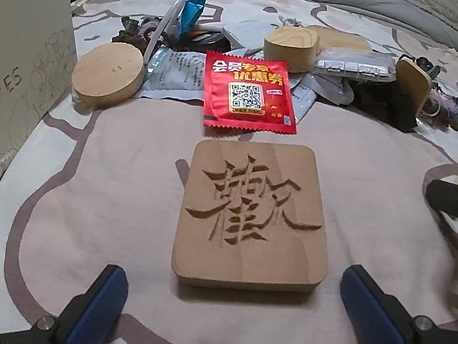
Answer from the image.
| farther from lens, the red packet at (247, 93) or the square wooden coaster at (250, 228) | The red packet. |
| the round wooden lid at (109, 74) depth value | 18.3 centimeters. |
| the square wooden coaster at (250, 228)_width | 6.2 centimeters. |
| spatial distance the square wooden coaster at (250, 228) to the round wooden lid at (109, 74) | 17.7 centimeters. |
